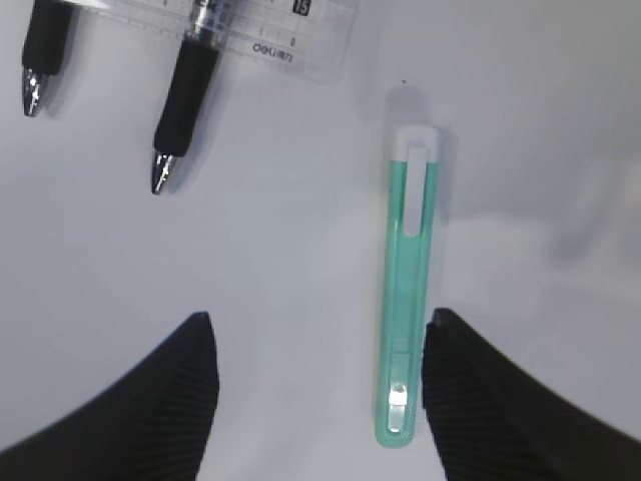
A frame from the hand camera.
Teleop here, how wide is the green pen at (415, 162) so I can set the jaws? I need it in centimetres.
approx. 1.4 cm
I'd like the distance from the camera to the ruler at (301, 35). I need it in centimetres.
approx. 16.0 cm
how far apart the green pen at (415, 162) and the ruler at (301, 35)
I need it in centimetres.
approx. 5.5 cm
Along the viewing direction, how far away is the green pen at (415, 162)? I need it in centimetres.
approx. 16.0 cm
